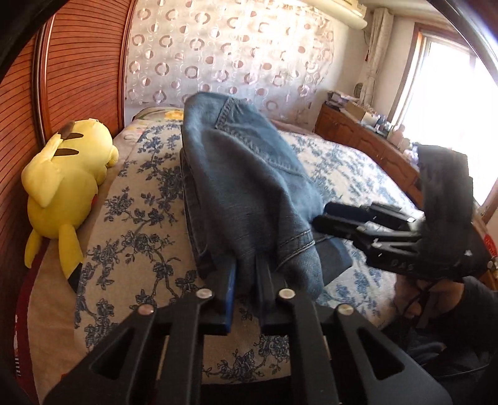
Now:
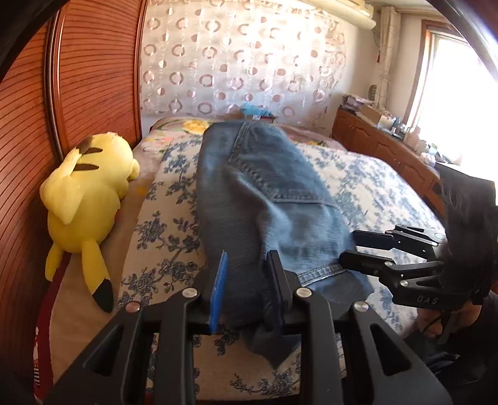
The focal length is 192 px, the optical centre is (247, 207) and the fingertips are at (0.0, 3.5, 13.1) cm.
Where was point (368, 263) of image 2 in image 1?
[341, 228]
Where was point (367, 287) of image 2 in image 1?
[345, 258]
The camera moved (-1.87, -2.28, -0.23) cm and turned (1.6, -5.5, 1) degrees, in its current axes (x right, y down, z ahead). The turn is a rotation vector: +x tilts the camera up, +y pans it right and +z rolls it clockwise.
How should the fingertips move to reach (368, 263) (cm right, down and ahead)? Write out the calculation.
In image 1: (341, 228)
Lens distortion: too large to triangulate
Depth ≈ 13.7 cm
Right of the camera ≈ 10.5 cm
Down from the camera ≈ 4.9 cm
From the fingertips = (right, down, depth) - fingertips = (10.5, 4.9, 13.7) - (0.0, 3.5, 13.1) = (10.5, 1.4, 0.6) cm
Between the fingers? no
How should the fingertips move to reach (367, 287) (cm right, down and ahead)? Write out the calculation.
In image 1: (345, 258)
Lens distortion: too large to triangulate
Depth ≈ 15.0 cm
Right of the camera ≈ 11.9 cm
Down from the camera ≈ 7.9 cm
From the fingertips = (right, down, depth) - fingertips = (11.9, 7.9, 15.0) - (0.0, 3.5, 13.1) = (11.9, 4.4, 1.9) cm
Between the fingers? no
